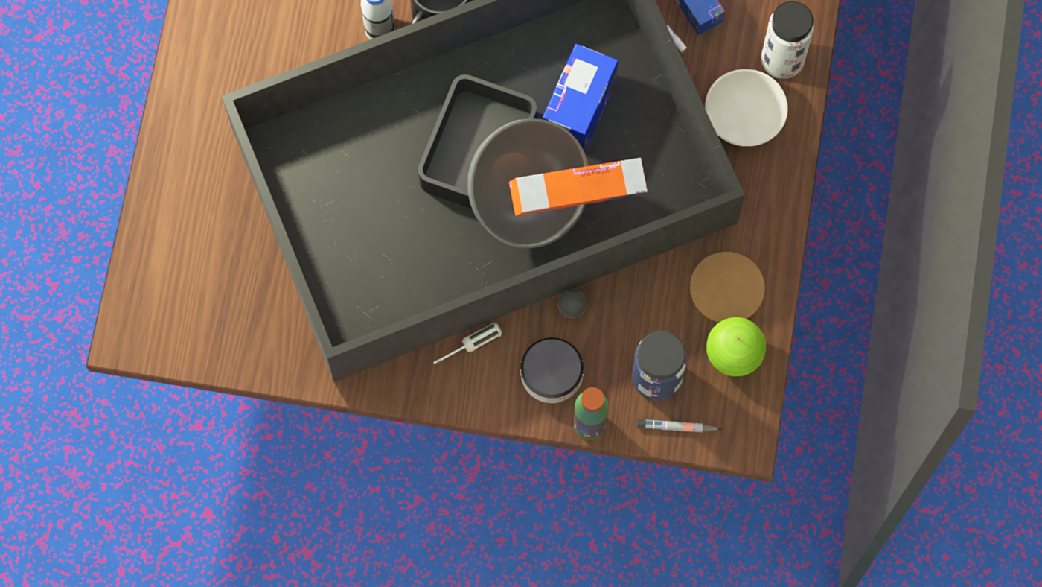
What's the as-the-crow-flies distance from the spot at pixel (519, 425) to the marker at pixel (674, 426)? Roughly is fine.
Answer:
Approx. 21 cm
What's the distance to the spot at pixel (417, 114) from the camera position? Roughly is fine.
Answer:
Approx. 356 cm
How far away does the marker at pixel (674, 426) sit from the point where this was shot? Roughly is fine.
Answer:
Approx. 342 cm
In this picture, how far from the camera is the can at pixel (551, 370)? Roughly is fine.
Answer:
Approx. 342 cm
